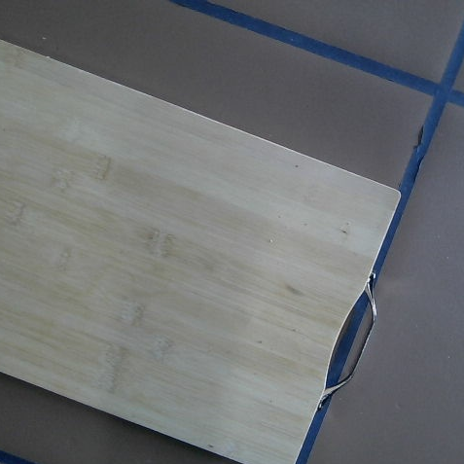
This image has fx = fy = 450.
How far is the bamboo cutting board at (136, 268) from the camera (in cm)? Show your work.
Physical size ~ 24.1 cm
Edge pixels: (85, 403), (195, 114)
Size in the image = sqrt((195 - 85)**2 + (403 - 114)**2) = 309 px
Distance = focal length * physical size / size in the image = 450 * 24.1 / 309 = 35.1 cm
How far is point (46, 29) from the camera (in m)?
0.355
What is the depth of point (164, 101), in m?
0.345
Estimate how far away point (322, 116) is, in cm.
35.3
